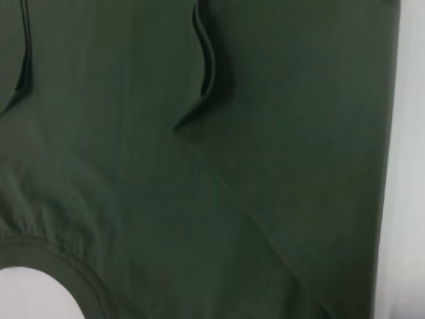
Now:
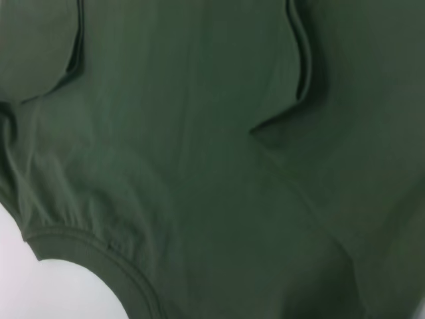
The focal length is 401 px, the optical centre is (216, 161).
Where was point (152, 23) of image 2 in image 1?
[88, 42]
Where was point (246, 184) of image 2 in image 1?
[172, 177]
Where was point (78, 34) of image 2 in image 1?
[25, 57]
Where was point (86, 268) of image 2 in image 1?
[42, 272]
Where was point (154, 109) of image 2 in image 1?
[94, 119]
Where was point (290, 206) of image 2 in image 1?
[208, 191]
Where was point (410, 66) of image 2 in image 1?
[289, 62]
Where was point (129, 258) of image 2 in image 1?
[80, 257]
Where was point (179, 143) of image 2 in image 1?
[116, 146]
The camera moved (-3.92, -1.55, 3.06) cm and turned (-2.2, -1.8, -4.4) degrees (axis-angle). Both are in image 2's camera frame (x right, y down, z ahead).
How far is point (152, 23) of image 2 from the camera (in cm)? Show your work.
In image 1: (88, 42)
Lens distortion: small
With the camera's turn undone = (88, 42) rotated by (2.2, 1.8, 4.4) degrees = (110, 17)
Disparity in x = 110 - 152 = -42 px
Pixels from centre = 110 - 216 = -106 px
Depth = (focal length × move right - pixels from centre × move ahead) / disparity = (401 × (-3.92) - (-106) × 3.06) / (-42) = (-1571.92 - (-324.36)) / (-42) = -1247.56 / (-42) = 29.7 cm
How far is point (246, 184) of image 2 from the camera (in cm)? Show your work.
In image 1: (172, 177)
Lens distortion: small
With the camera's turn undone = (172, 177) rotated by (2.2, 1.8, 4.4) degrees = (184, 159)
Disparity in x = 184 - 246 = -62 px
Pixels from centre = 184 - 216 = -32 px
Depth = (focal length × move right - pixels from centre × move ahead) / disparity = (401 × (-3.92) - (-32) × 3.06) / (-62) = (-1571.92 - (-97.92)) / (-62) = -1474 / (-62) = 23.8 cm
